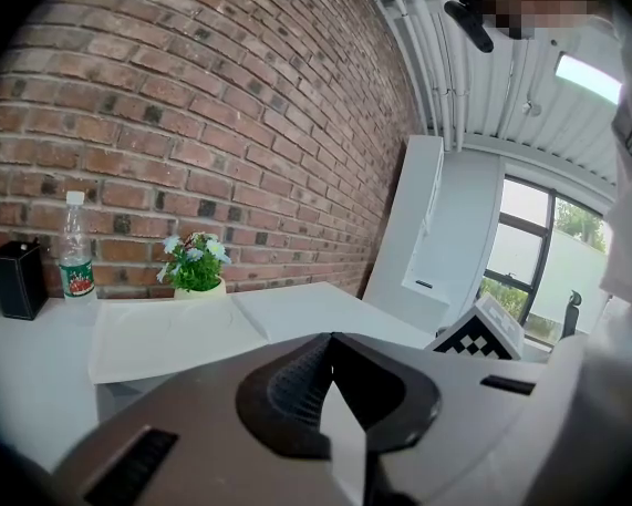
Camera-to-pixel column 458, row 305 range? Use mm. Tell me briefly.

Pixel column 458, row 305 sits about 1699 millimetres away.

Camera-to-pixel column 338, row 248 range? Use mm. Tell me briefly.

Pixel column 338, row 248 sits about 884 millimetres away.

Camera-to-pixel column 285, row 209 range? Use mm. Tell me briefly.

Pixel column 285, row 209 sits about 554 millimetres away.

Camera-to-pixel column 276, row 296 range? Use mm. Tell me briefly.

Pixel column 276, row 296 sits about 545 millimetres away.

